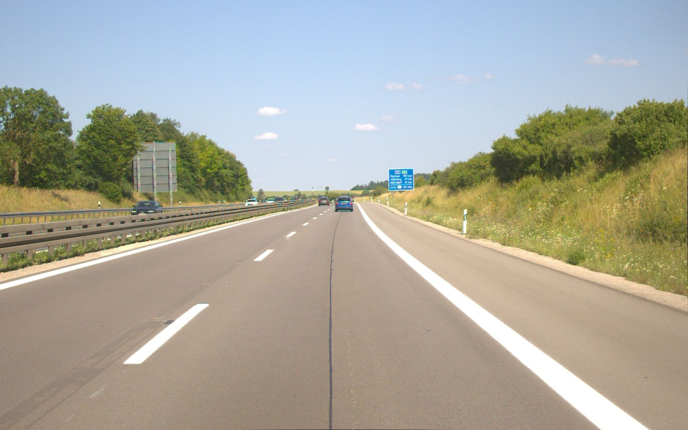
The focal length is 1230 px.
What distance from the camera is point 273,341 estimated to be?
12.9m

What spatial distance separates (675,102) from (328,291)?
99.6 feet

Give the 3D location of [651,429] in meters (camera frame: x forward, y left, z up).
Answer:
(8.23, -2.08, -1.46)

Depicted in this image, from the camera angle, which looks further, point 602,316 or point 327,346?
point 602,316

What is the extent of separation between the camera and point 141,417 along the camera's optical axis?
850 cm

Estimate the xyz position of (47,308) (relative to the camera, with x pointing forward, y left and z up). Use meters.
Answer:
(16.46, 3.95, -1.30)

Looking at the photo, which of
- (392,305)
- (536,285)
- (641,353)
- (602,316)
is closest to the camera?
(641,353)

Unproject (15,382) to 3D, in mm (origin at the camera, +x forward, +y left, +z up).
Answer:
(9966, 2648, -1385)

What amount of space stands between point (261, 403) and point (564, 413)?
2222 millimetres

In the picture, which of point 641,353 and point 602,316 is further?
point 602,316

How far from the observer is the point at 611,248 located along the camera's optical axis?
3017 centimetres

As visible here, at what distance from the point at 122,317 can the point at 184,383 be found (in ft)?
18.4

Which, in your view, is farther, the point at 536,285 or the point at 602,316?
the point at 536,285

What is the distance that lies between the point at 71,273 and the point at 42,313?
816cm

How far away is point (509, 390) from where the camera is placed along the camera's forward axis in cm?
971

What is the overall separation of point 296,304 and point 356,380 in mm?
7220

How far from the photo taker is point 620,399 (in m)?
9.47

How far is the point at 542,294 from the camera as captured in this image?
771 inches

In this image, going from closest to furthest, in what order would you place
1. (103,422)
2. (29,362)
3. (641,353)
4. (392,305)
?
(103,422) < (29,362) < (641,353) < (392,305)

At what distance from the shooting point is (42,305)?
55.1 feet

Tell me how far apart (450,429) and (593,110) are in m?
65.4

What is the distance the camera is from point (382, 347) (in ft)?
41.4

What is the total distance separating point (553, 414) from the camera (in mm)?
8906
